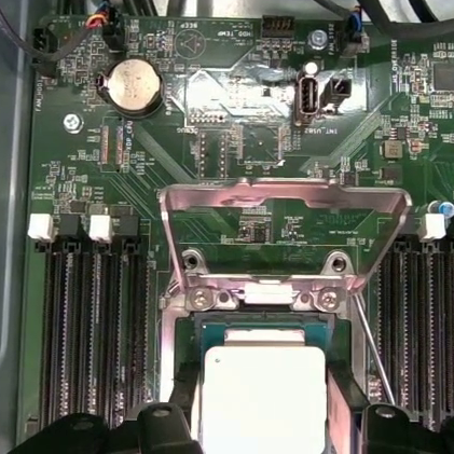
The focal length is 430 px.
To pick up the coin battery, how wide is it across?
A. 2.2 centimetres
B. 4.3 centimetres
A. 2.2 centimetres
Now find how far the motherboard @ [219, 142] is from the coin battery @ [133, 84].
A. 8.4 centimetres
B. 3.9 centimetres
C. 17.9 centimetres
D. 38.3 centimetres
B. 3.9 centimetres
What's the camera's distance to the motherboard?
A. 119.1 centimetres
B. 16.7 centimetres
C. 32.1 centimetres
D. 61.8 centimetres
B. 16.7 centimetres
